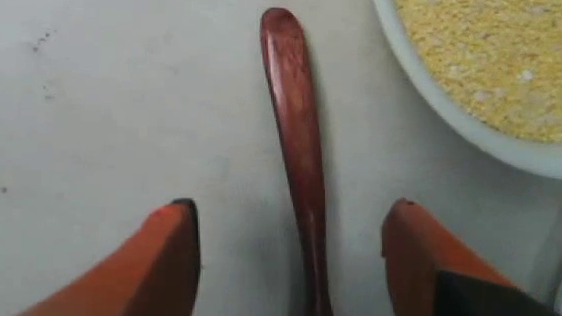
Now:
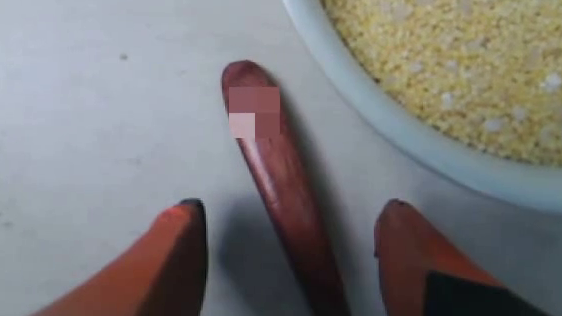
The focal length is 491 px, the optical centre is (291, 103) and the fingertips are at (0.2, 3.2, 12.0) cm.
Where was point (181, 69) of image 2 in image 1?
[228, 1]
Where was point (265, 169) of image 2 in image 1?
[285, 101]
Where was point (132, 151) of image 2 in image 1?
[169, 58]
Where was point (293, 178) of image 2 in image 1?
[306, 112]
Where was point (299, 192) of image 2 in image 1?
[308, 125]
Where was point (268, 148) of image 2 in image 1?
[291, 85]
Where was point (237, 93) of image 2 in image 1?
[274, 37]
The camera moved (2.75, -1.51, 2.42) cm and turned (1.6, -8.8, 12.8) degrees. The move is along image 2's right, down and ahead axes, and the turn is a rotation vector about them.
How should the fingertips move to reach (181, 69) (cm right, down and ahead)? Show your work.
In image 1: (228, 1)
Lens distortion: small
Corrected for the turn = (228, 1) rotated by (-1.6, 8.8, -12.8) degrees = (284, 24)
Parallax in x = 284 − 181 = 103 px
Pixels from centre = 284 − 291 = -7 px
Depth = (focal length × move right − pixels from centre × move ahead) / parallax = (491 × 2.75 − (-7) × 2.42) / 103 = (1350.25 − (-16.94)) / 103 = 1367.19 / 103 = 13.3 cm
Right of the camera = (x − centre x) × depth / focal length = (181 − 291) × 13.3 / 491 = -3.0 cm
Down from the camera = (y − centre y) × depth / focal length = (69 − 103) × 13.3 / 491 = -0.9 cm
From the fingertips = (right, down, depth) − fingertips = (-3.0, -0.9, 13.3) − (0.2, 3.2, 12.0) = (-3.2, -4.1, 1.3) cm
If I closed now, would that point be between the fingertips? no
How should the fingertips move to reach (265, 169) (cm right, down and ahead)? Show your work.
In image 1: (285, 101)
Lens distortion: small
Corrected for the turn = (285, 101) rotated by (-1.6, 8.8, -12.8) degrees = (361, 108)
Parallax in x = 361 − 265 = 96 px
Pixels from centre = 361 − 291 = 70 px
Depth = (focal length × move right − pixels from centre × move ahead) / parallax = (491 × 2.75 − 70 × 2.42) / 96 = (1350.25 − 169.4) / 96 = 1180.85 / 96 = 12.3 cm
Right of the camera = (x − centre x) × depth / focal length = (265 − 291) × 12.3 / 491 = -0.7 cm
Down from the camera = (y − centre y) × depth / focal length = (169 − 103) × 12.3 / 491 = 1.7 cm
From the fingertips = (right, down, depth) − fingertips = (-0.7, 1.7, 12.3) − (0.2, 3.2, 12.0) = (-0.9, -1.5, 0.3) cm
If I closed now, would that point be between the fingertips? maybe
